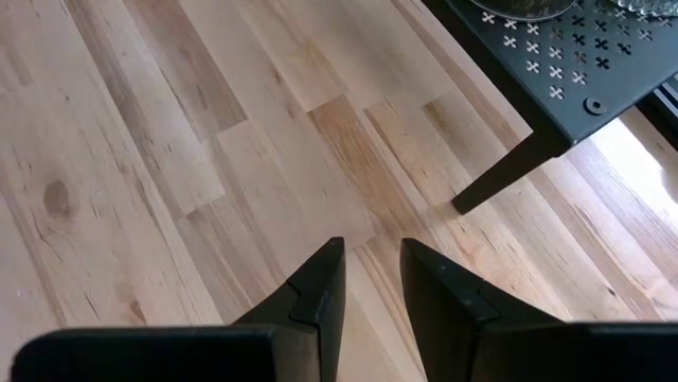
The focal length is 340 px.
**Question:** How far from the camera would you say the surface at (x=125, y=281) is? Tell me briefly.
**Answer:** Around 24.4 centimeters.

**Question:** Does the surface at (x=343, y=226) lie beyond 10 centimeters of the camera? True or false?
**Answer:** true

**Question:** How far away does the surface at (x=426, y=230) sit from the point where this was shot? Tell me briefly.
**Answer:** 27.3 centimeters from the camera.

**Question:** For my depth test, please say which of the surface at (x=322, y=94) and the surface at (x=243, y=297) is the farther object. Tell me briefly.
**Answer:** The farther one is the surface at (x=322, y=94).

**Question:** Give the depth of the surface at (x=140, y=104) relative to the camera. Tell me briefly.
**Answer:** Looks like 28.5 centimeters.

**Question:** What is the depth value of the surface at (x=333, y=84)? Tell me briefly.
**Answer:** Its depth is about 30.6 centimeters.

